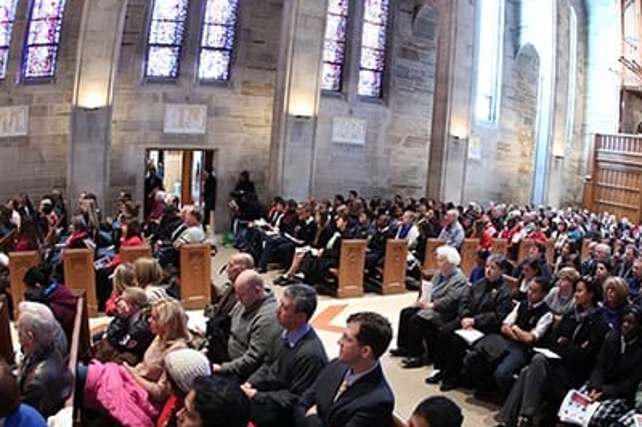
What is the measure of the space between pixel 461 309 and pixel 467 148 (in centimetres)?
1183

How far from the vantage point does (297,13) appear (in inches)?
572

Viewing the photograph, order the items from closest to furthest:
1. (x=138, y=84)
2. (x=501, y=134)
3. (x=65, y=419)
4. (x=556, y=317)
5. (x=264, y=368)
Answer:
(x=65, y=419)
(x=264, y=368)
(x=556, y=317)
(x=138, y=84)
(x=501, y=134)

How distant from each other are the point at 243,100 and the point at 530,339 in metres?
12.1

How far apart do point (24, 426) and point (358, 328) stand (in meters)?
1.52

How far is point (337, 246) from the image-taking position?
9.49 m

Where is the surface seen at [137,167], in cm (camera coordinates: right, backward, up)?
(-411, -1513, 100)

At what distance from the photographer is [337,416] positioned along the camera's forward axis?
306 centimetres

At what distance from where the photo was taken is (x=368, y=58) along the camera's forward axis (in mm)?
17927

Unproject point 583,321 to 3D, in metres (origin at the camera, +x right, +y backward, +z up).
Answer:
(1.99, -4.78, -0.82)

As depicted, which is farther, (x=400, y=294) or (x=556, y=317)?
(x=400, y=294)

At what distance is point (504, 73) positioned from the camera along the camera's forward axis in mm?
20607

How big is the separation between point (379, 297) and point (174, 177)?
11.1 m

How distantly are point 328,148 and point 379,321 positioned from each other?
1395 centimetres

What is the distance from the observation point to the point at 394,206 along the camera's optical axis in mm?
13771

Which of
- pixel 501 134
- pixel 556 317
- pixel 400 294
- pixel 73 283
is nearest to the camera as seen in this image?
pixel 556 317

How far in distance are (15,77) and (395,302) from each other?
1011cm

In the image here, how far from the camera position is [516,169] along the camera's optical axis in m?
21.0

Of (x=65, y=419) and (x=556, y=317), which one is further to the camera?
(x=556, y=317)

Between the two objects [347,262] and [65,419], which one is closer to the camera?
[65,419]

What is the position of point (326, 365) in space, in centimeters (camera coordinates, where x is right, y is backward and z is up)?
(3, -357, -84)

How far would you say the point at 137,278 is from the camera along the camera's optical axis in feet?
17.5

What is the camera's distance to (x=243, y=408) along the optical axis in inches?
94.5
